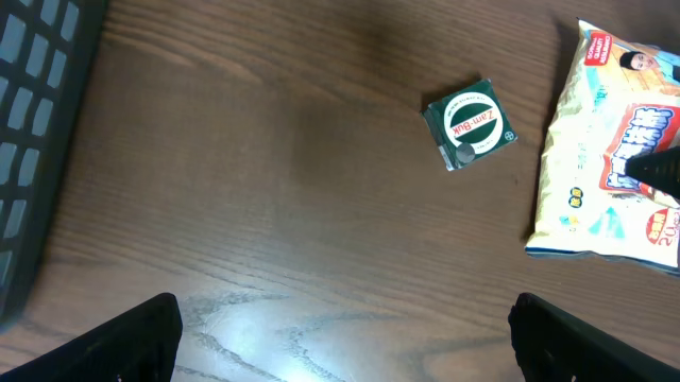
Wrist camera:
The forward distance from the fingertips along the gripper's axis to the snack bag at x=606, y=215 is 201 mm.
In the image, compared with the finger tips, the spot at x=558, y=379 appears lower.
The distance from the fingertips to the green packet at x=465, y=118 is 258 mm.
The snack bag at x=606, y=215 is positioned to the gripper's right.
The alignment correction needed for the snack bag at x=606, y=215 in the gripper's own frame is 241 mm right and 85 mm down.
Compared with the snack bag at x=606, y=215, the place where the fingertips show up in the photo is lower.
